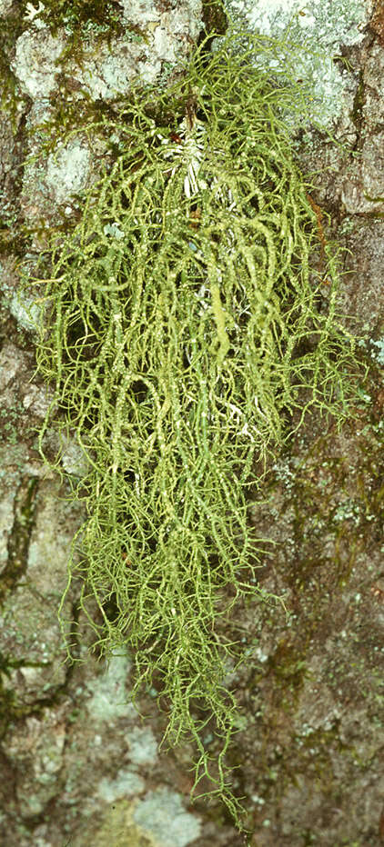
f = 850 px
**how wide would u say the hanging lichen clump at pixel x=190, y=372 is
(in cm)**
6.5 cm

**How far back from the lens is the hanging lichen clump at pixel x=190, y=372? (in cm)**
17.4 cm

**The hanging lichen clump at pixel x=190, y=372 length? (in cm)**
15.0 cm

